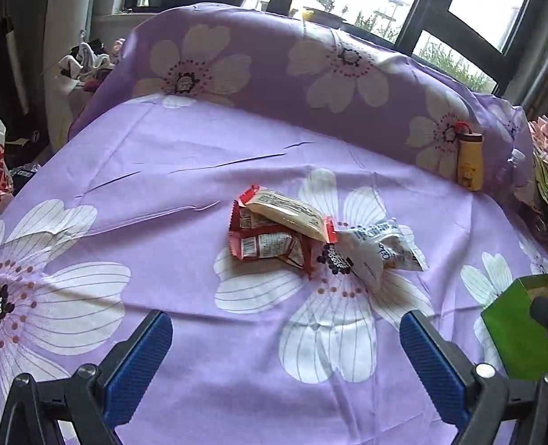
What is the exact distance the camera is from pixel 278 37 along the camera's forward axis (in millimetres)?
444

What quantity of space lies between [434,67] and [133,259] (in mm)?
1462

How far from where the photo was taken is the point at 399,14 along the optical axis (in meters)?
0.887

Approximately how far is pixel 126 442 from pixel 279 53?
57.9 cm

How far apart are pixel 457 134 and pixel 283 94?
1.366 feet

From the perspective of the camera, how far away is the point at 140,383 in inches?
2.98

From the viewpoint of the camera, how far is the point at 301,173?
0.338 metres

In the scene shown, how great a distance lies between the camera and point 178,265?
0.210 metres

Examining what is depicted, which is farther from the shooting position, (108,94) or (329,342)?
(108,94)

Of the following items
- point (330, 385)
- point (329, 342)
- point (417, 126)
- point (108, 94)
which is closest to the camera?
point (330, 385)

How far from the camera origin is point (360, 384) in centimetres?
17.1

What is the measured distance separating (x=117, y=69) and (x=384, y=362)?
22.81 inches

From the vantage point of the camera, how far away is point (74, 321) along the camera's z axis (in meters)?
0.147

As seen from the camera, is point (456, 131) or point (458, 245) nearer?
point (458, 245)

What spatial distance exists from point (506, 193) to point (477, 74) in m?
0.985

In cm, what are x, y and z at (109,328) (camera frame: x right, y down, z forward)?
(-11.5, 7.1, 15.5)

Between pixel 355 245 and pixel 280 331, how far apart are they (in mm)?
114

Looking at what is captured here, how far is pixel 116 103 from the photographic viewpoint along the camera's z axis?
409 mm

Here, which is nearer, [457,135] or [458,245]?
[458,245]

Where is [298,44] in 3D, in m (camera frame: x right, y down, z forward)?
(0.042, -0.347, 0.450)

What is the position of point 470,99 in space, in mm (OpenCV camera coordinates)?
(530, -347, 554)

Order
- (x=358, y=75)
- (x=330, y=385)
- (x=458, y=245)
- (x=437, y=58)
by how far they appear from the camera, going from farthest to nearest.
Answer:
(x=437, y=58) > (x=358, y=75) > (x=458, y=245) > (x=330, y=385)

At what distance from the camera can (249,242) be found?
0.236 meters
